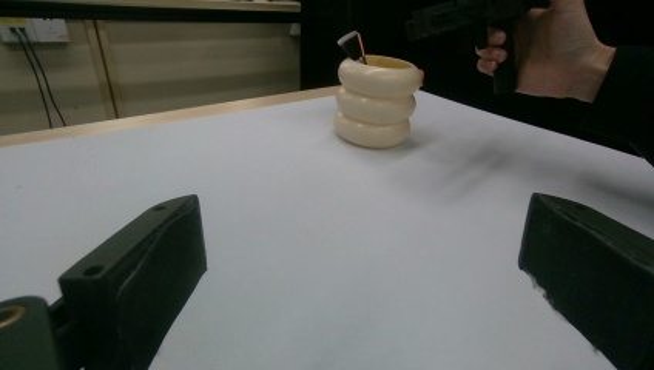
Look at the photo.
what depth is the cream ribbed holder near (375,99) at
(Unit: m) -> 0.393 m or so.
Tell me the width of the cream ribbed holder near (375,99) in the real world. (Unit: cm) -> Approximately 9.5 cm.
